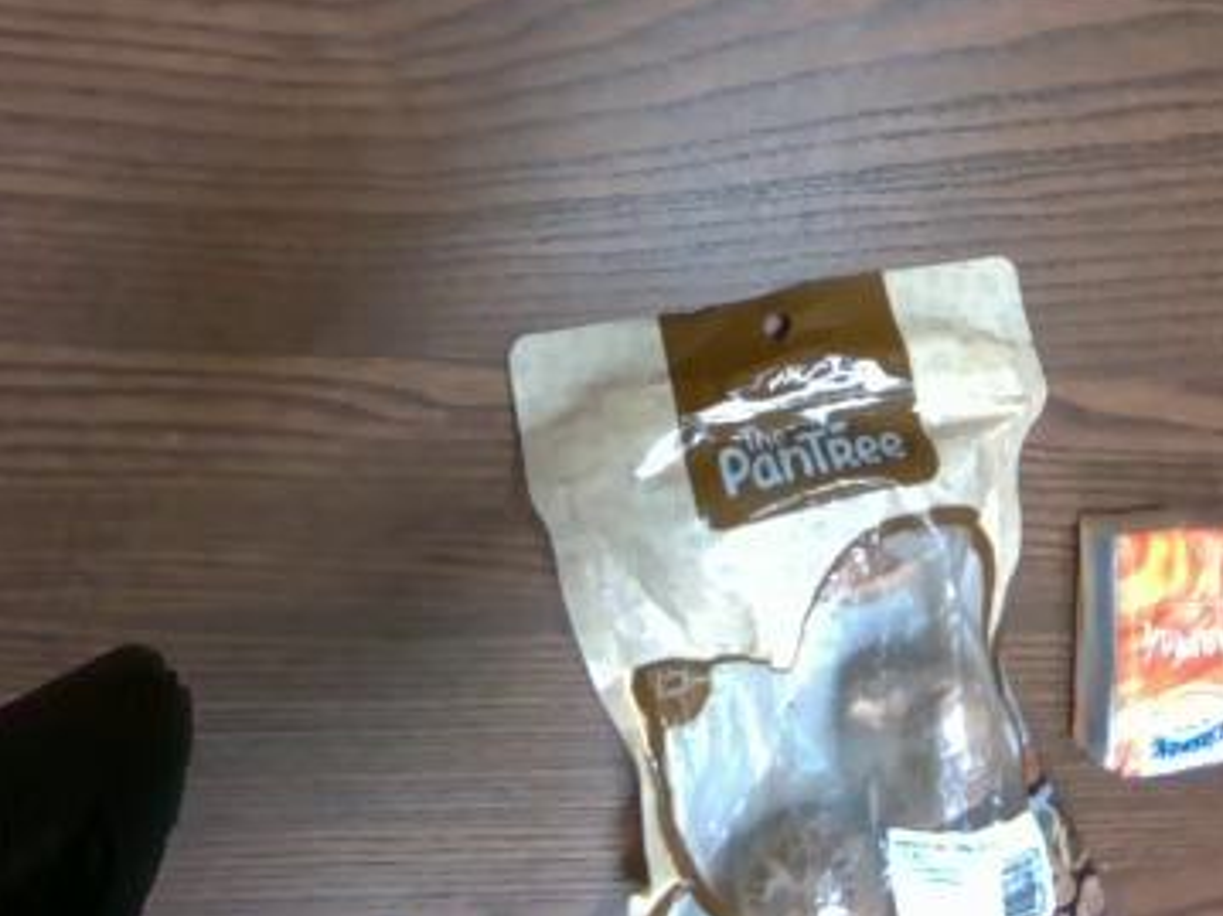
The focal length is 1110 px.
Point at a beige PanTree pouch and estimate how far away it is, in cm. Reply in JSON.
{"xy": [768, 437], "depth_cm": 30.7}
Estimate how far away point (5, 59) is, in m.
0.287
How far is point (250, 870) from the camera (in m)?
0.309
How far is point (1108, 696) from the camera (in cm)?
33.4
